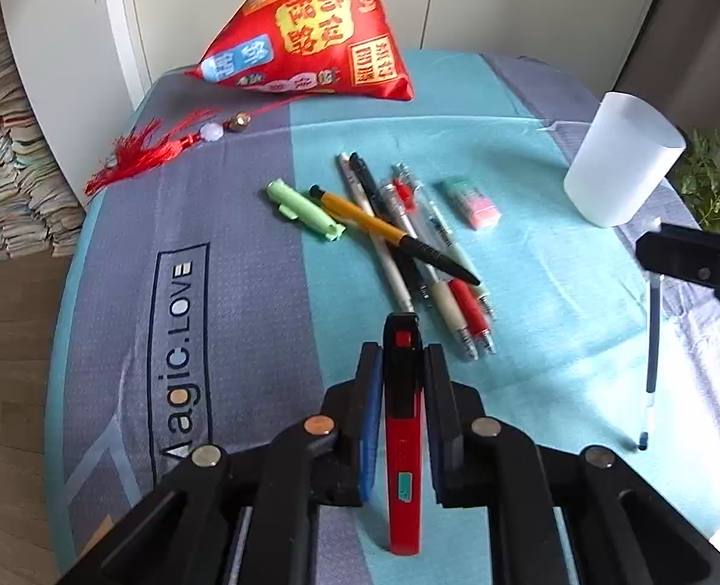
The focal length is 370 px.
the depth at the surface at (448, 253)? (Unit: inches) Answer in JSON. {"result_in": 9.0}
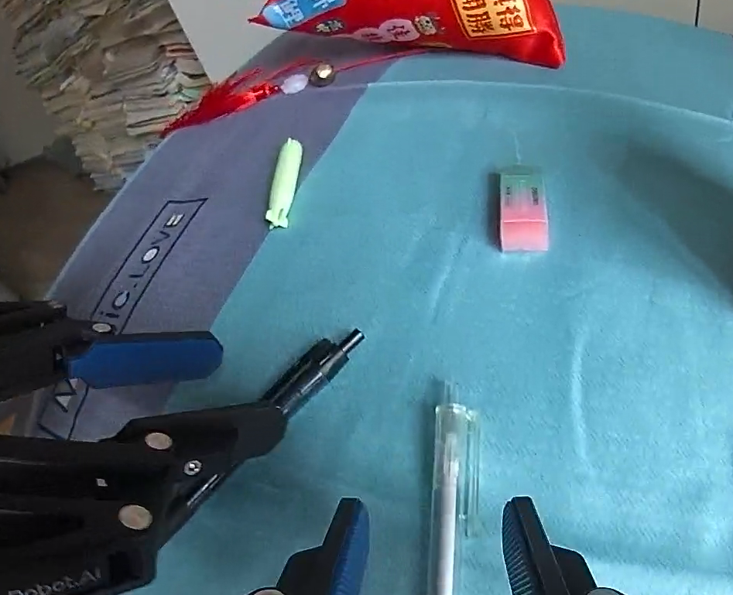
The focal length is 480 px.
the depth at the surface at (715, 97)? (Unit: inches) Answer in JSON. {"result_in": 8.8}
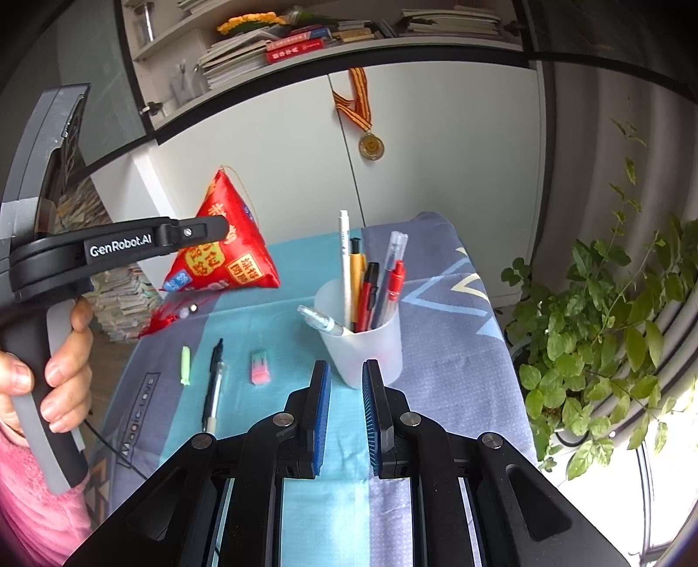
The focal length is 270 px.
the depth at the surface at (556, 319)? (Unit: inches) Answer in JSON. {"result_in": 13.9}
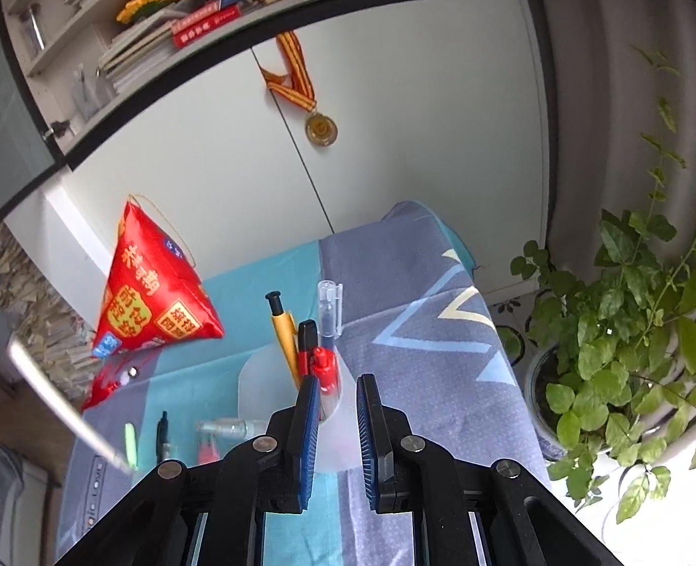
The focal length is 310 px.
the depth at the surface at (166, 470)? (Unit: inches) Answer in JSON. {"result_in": 2.3}
